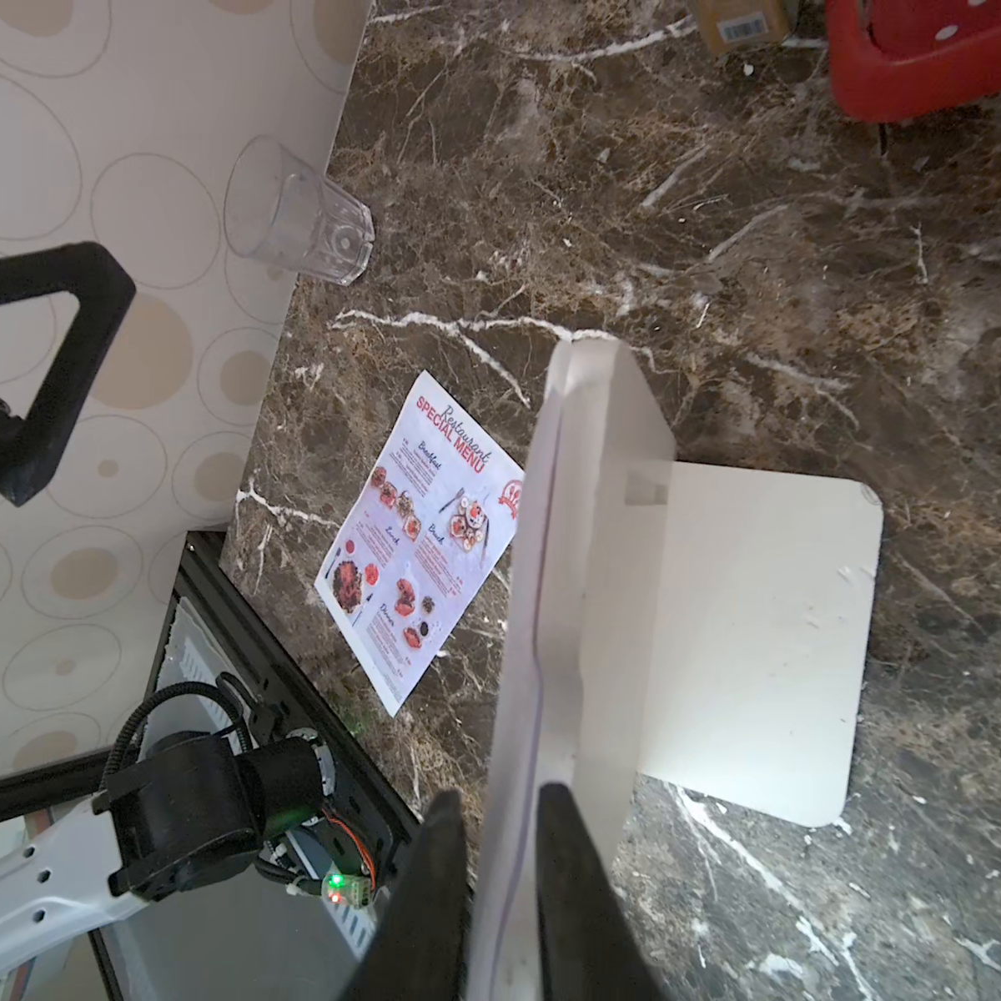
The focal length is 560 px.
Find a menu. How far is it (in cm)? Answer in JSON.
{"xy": [427, 530], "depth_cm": 41.5}
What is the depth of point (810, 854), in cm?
25.9
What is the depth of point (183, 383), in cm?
57.2
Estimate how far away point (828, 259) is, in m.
0.265
